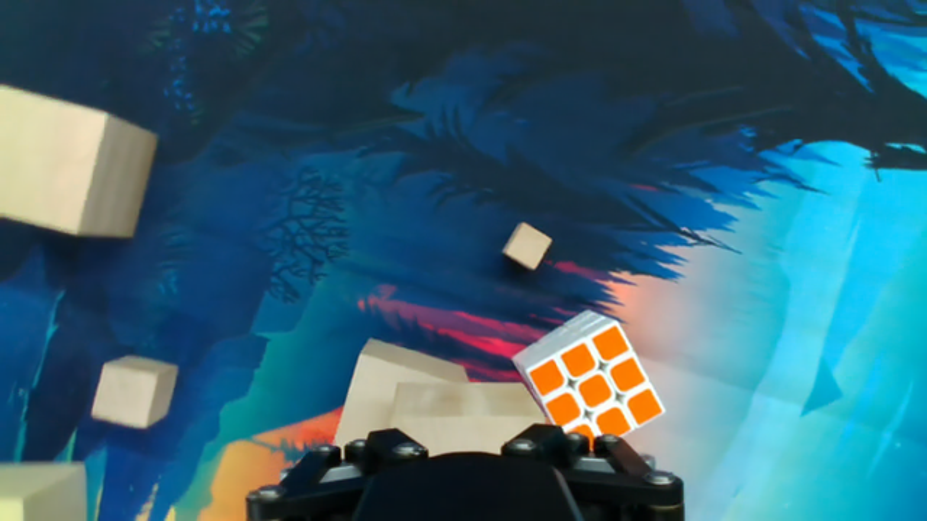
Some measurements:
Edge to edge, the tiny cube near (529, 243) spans 2.2cm.
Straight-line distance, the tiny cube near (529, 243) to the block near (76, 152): 23.5cm.
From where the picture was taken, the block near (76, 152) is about 31.8cm away.
